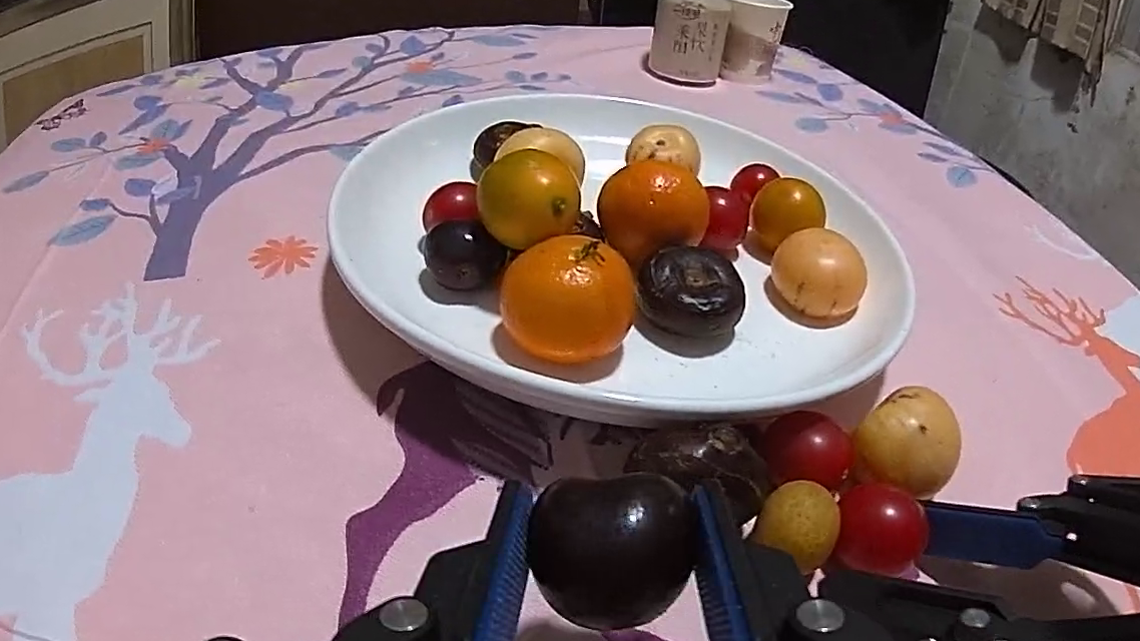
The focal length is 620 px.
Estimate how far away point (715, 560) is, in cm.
9.5
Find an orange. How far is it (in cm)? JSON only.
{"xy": [565, 291], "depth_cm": 19.4}
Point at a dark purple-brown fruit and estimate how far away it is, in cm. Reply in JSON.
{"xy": [615, 549], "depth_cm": 10.6}
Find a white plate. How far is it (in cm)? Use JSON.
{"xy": [781, 364], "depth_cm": 23.3}
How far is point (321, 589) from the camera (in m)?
0.149
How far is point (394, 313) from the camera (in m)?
0.178
